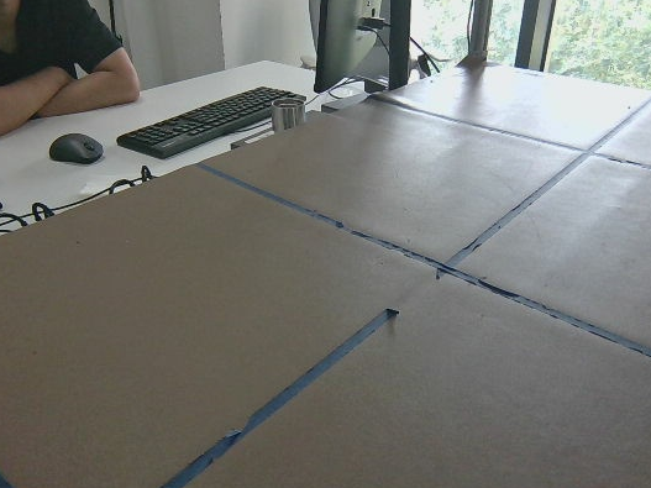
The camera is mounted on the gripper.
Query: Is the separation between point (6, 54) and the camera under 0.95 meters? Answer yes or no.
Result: no
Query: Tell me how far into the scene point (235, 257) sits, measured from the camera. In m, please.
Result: 0.585 meters
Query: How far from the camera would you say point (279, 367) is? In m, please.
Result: 0.447 meters
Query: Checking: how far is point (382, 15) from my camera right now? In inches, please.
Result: 46.0 inches
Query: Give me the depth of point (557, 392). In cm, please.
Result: 42.1 centimeters
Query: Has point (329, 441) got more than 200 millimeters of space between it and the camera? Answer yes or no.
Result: yes
